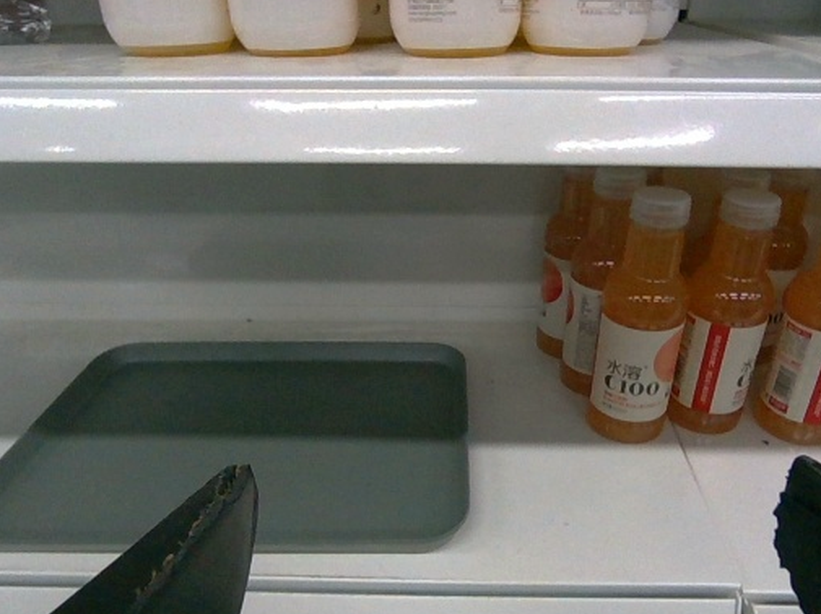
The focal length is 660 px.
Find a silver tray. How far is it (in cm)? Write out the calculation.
Position in the image: (246, 439)
Endpoints: (12, 447), (467, 447)
Size in pixels = 467 − 12 = 455 px
Actual size ≈ 35.4 cm
Distance from the camera = focal length × actual size ÷ size in pixels = 660 × 35.4 ÷ 455 = 51.3 cm
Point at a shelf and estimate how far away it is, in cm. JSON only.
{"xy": [602, 502], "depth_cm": 46.5}
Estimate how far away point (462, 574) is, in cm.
40.6
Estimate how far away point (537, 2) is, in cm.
30.7
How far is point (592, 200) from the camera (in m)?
0.518
